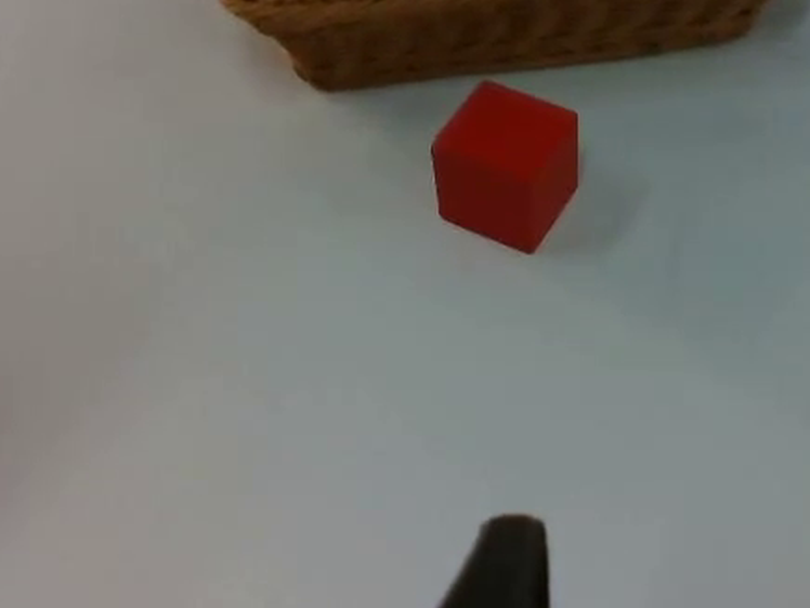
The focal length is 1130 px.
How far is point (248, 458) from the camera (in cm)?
44.1
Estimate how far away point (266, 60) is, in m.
0.596
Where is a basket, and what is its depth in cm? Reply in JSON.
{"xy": [509, 23], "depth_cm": 54.8}
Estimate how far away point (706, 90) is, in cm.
58.2
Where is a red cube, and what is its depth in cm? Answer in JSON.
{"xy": [506, 164], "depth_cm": 47.8}
